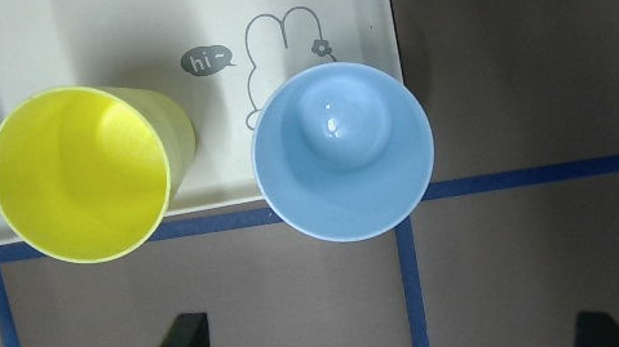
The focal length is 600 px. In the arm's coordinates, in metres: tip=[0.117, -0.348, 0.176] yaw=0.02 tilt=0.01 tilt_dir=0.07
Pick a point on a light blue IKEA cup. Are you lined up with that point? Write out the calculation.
Light blue IKEA cup: at (343, 141)
Where the gripper would land: (378, 215)
Error right in the image ≈ -0.017 m
Error up in the image ≈ 0.021 m
Image right, in the arm's axes = (cos(yaw), sin(yaw)) = (cos(0.02), sin(0.02)) = (1.000, 0.020)
Image up, in the arm's axes = (-sin(yaw), cos(yaw)) = (-0.020, 1.000)
Move = error right × image right + error up × image up = -0.017 × (1.000, 0.020) + 0.021 × (-0.020, 1.000) = (-0.017, 0.021) m
Goal = tip + move = (0.117, -0.348) + (-0.017, 0.021) = (0.100, -0.327) m
Distance to move = √((-0.017)² + 0.021²) = 0.027 m
Lined up (within 0.02 m)? 0.027 ≥ 0.02, so no
